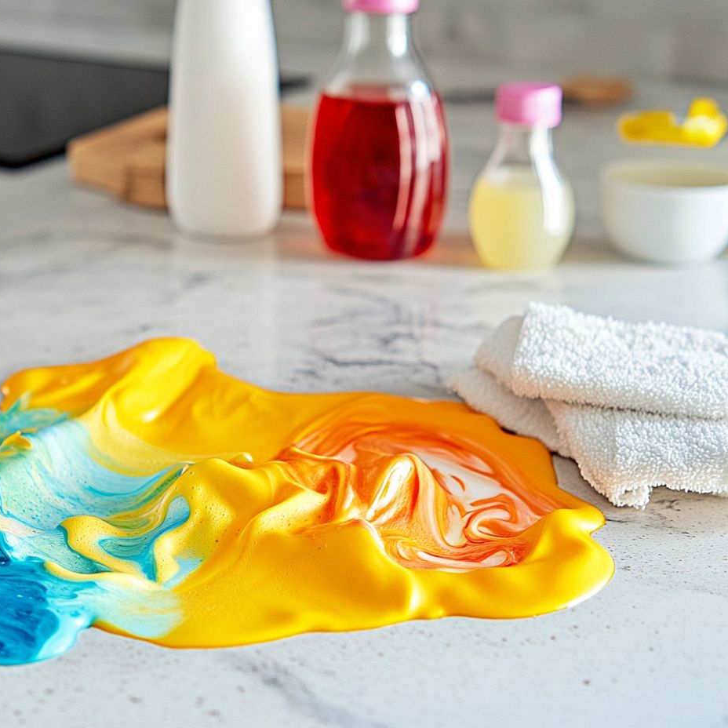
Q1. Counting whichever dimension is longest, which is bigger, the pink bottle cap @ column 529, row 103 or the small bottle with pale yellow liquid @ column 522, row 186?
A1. The small bottle with pale yellow liquid

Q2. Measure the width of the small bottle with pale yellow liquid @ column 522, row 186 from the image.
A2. 7 centimetres

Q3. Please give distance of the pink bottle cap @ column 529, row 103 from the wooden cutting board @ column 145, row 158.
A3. 35 centimetres

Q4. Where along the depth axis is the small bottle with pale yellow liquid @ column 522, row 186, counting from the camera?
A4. 129 centimetres

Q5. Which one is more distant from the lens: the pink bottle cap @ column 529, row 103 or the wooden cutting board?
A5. The wooden cutting board

